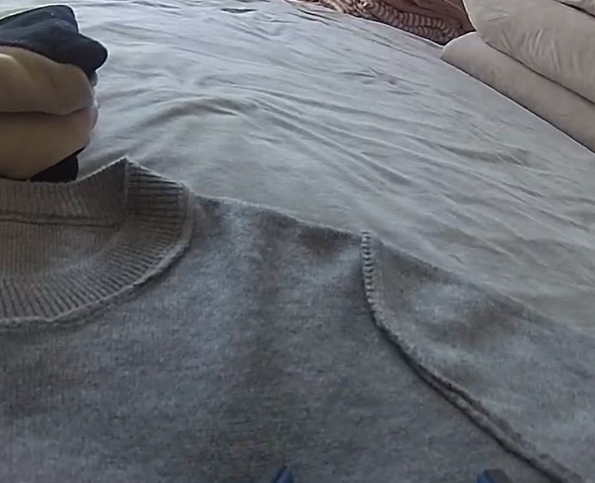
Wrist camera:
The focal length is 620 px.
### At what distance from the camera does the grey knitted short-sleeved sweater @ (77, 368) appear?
About 16.8 centimeters.

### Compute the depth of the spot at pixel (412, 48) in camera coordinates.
About 131.2 centimeters.

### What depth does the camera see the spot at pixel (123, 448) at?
About 14.7 centimeters.

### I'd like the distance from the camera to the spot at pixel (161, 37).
About 60.3 centimeters.

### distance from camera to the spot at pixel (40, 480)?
About 12.9 centimeters.

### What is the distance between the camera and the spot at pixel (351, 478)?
About 16.2 centimeters.

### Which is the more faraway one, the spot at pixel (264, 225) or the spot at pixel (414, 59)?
The spot at pixel (414, 59).

